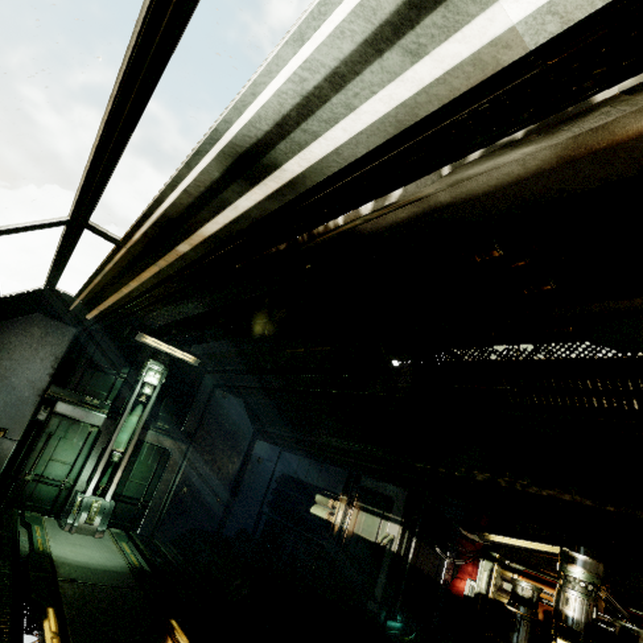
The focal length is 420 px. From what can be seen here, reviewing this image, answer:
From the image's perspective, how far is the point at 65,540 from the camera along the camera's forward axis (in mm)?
8078

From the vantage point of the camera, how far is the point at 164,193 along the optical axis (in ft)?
9.34

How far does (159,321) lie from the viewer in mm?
10535

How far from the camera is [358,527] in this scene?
9.02 m

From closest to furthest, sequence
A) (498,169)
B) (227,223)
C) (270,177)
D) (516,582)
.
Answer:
(270,177)
(498,169)
(227,223)
(516,582)

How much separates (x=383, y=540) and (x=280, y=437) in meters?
3.77

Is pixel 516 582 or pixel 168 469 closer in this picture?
pixel 516 582

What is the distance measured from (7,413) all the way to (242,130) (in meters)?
9.79

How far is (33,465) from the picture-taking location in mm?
9109

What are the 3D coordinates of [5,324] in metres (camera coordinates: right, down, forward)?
(-6.80, 0.09, 9.11)

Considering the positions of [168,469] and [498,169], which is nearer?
[498,169]

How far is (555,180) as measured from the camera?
285 cm

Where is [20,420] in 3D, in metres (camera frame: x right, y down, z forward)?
(-6.53, 2.18, 9.05)

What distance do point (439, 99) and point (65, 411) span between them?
1056 cm

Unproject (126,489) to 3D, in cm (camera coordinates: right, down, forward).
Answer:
(-479, 414, 1012)

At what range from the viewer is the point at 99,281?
17.8 ft

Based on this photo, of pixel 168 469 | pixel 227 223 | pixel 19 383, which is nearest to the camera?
pixel 227 223

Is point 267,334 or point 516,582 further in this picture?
point 267,334

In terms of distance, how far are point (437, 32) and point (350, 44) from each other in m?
0.30

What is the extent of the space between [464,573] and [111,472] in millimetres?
8129

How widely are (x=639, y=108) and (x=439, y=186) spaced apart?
3.44ft

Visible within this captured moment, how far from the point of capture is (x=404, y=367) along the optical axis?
568 cm

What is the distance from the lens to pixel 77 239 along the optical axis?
167 inches
